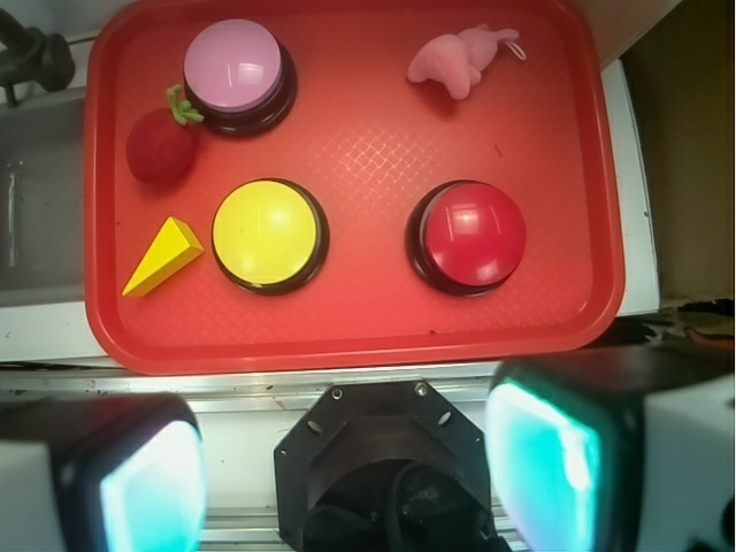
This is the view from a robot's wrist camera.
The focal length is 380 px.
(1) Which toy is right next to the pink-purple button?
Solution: the red plush fruit
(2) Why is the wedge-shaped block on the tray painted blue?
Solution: The wedge-shaped block isn't blue, it's yellow.
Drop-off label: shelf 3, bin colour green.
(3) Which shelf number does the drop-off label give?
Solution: The label gives shelf 3.
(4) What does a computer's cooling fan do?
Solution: It moves air through the computer to carry heat away from its parts.
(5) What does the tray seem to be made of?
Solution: hard plastic
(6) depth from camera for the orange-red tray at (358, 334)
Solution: 28.8 cm.
